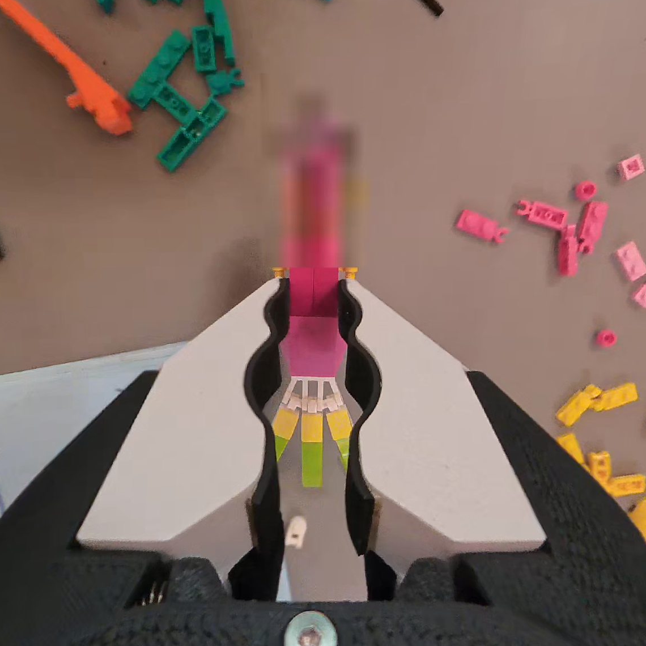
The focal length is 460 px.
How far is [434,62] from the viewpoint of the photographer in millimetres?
188

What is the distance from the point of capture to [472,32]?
187 mm

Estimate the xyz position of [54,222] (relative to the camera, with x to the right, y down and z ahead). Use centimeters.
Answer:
(-11.2, -4.2, 18.8)

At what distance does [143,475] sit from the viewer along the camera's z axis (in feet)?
0.240

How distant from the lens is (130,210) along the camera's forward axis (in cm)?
19.0

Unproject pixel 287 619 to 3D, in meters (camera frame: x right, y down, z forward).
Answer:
(-0.004, 0.034, 0.052)

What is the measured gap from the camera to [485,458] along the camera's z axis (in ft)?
0.251

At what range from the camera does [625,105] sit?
0.644 ft

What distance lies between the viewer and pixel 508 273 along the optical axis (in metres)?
0.206

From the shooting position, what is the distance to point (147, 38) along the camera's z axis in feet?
0.587

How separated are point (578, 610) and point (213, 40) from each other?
0.662ft

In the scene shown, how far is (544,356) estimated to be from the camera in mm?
214

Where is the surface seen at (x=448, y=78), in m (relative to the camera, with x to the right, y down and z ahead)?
(0.052, -0.101, 0.190)
